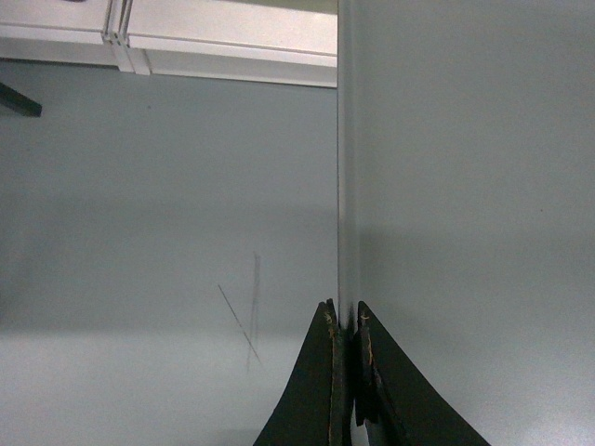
> How far does the camera sit from the surface at <551, 120>?
approximately 0.142 meters
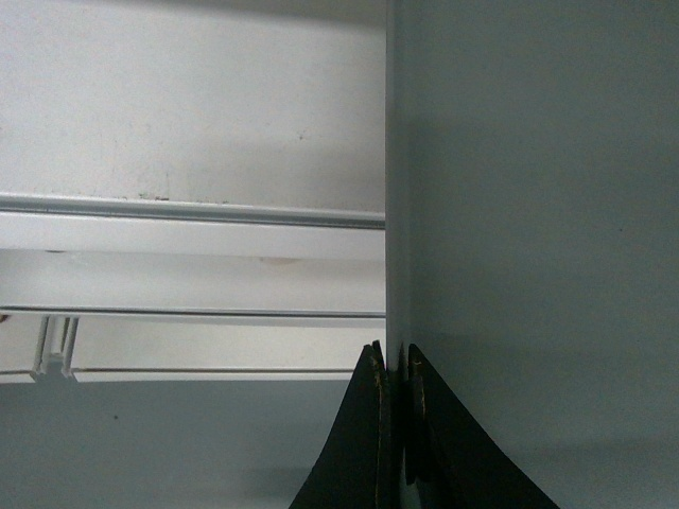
> How far does the camera sit from the surface at <54, 221>?
approximately 0.214 meters
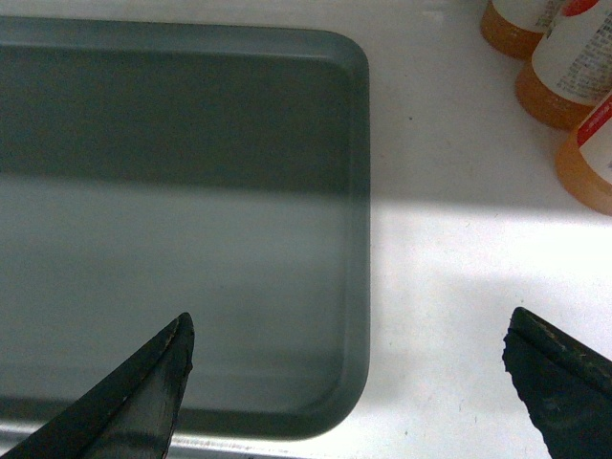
> How far does the camera sit from the surface at <316, 423>?
approximately 0.164 meters
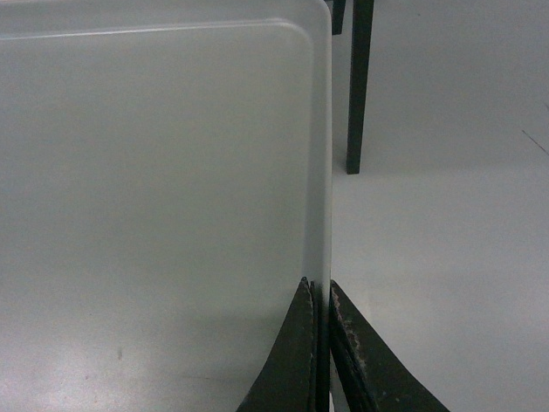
> How far does the camera sit from the surface at <419, 384>?
approximately 0.063 meters
